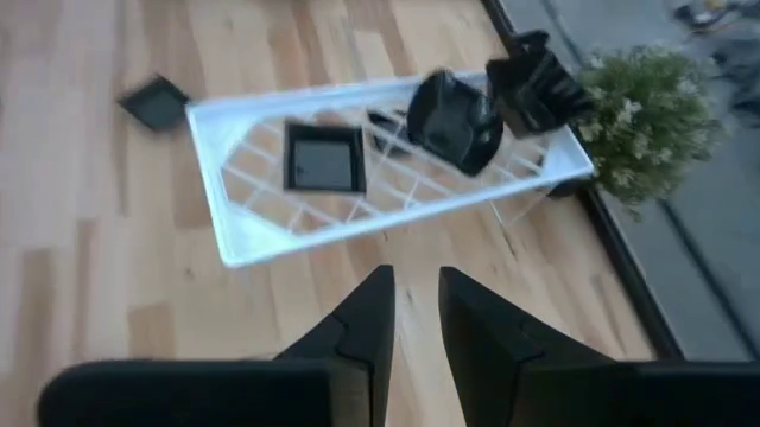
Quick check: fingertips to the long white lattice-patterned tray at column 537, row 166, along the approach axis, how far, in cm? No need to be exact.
27
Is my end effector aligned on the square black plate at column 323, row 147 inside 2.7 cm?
No
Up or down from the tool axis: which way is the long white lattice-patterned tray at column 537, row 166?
down
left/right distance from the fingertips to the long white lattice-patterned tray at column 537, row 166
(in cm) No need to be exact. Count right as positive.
14
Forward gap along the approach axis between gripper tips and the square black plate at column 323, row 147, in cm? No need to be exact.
20
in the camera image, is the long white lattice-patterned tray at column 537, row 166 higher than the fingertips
Yes
